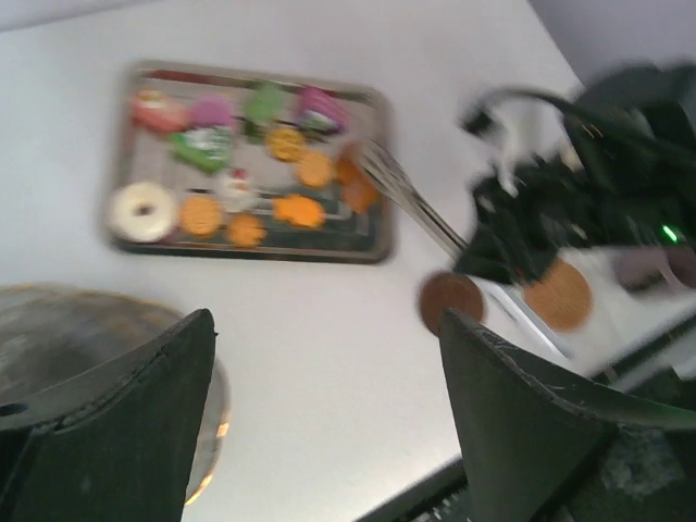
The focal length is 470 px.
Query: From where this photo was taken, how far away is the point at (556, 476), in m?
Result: Around 0.075 meters
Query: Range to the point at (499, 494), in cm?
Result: Around 9.9 centimeters
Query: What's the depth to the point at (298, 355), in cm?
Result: Around 53.5 centimeters
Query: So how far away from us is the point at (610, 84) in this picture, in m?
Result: Around 0.276 meters
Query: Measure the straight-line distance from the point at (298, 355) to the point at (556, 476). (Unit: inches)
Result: Around 18.7 inches
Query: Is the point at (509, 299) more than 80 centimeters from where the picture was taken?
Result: No
